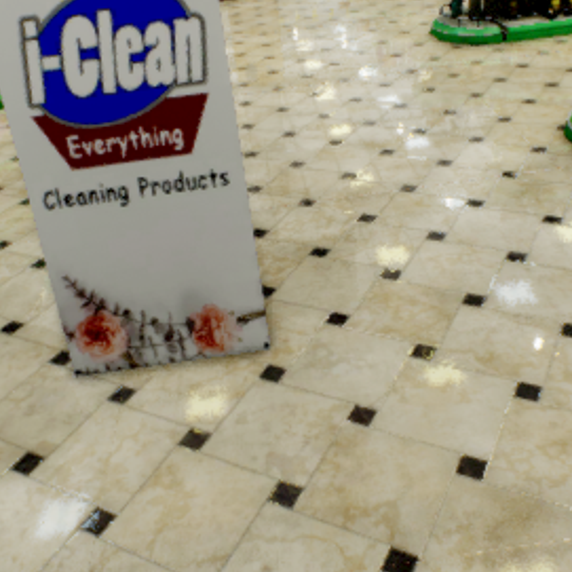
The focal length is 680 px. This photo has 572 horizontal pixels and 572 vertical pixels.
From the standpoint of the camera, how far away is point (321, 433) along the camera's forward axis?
97.7 inches

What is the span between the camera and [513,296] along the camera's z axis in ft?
10.0

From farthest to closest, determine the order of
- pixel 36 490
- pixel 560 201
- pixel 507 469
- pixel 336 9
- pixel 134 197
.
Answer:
pixel 336 9
pixel 560 201
pixel 134 197
pixel 36 490
pixel 507 469

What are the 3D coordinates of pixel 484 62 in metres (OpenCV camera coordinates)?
(1.85, -2.10, 6.23)

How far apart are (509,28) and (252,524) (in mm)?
6012

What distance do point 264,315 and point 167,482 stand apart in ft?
2.68

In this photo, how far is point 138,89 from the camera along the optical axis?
2.50 metres

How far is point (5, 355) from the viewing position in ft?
10.2

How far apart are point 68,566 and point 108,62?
173cm

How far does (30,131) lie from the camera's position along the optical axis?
8.31 ft

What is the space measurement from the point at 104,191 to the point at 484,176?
8.14ft

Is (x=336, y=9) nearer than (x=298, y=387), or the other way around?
(x=298, y=387)

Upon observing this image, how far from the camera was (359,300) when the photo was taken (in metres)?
3.17

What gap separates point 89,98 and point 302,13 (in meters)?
7.41

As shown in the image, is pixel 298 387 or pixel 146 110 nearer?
pixel 146 110

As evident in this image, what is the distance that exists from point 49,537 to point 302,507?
0.83m

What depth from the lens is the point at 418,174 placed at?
4.29 metres

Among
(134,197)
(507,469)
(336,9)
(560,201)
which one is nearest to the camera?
(507,469)

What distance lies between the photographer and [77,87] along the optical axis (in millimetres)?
2484

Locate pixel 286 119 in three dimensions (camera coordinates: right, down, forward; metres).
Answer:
(0.00, -1.38, 5.49)

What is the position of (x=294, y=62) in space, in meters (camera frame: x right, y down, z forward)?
(0.09, -2.36, 7.01)

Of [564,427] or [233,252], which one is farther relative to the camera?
[233,252]

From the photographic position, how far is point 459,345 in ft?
9.24
